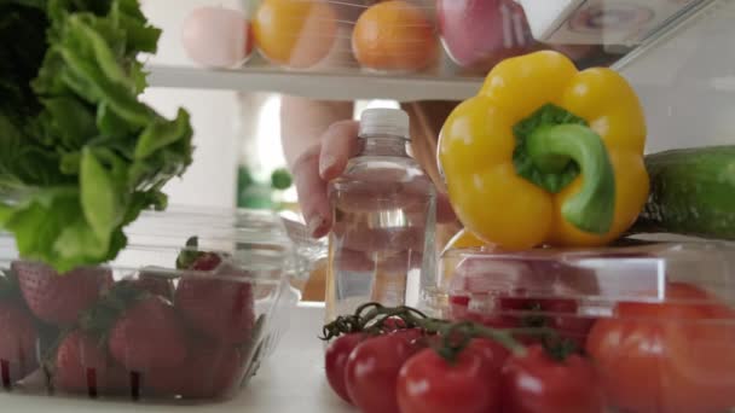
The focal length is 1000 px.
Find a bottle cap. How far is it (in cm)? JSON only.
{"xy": [385, 122], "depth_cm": 53.1}
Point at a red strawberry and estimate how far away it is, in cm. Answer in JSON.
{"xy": [59, 290], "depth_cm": 42.9}
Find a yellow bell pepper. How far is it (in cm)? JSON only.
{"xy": [547, 155], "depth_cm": 44.4}
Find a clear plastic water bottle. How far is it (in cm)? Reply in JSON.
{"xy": [380, 220], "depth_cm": 58.0}
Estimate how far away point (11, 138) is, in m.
0.385
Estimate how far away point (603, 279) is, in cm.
41.9
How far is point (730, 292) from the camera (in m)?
0.422
